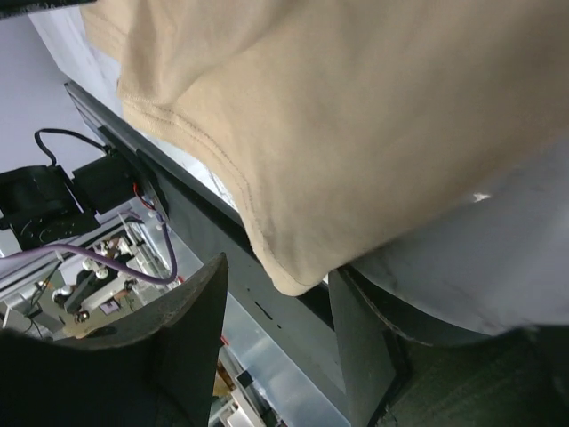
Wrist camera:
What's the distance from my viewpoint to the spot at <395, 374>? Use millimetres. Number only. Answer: 65
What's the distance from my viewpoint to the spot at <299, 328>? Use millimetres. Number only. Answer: 241
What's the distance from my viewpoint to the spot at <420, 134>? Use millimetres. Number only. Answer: 78
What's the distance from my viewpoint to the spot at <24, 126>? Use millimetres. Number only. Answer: 621
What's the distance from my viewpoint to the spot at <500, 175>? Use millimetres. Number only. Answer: 71
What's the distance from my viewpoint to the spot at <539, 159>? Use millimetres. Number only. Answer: 64
